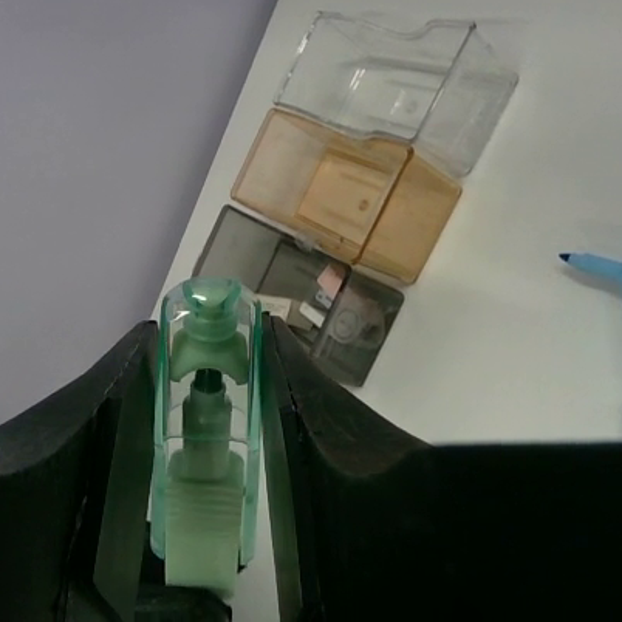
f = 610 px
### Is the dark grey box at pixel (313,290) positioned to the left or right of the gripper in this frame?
Hmm, right.

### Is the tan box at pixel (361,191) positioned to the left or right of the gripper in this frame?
Hmm, right.

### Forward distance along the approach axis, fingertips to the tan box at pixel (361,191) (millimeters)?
About 262 millimeters along the axis.

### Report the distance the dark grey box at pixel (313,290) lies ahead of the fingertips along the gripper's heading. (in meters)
Estimated 0.208 meters.

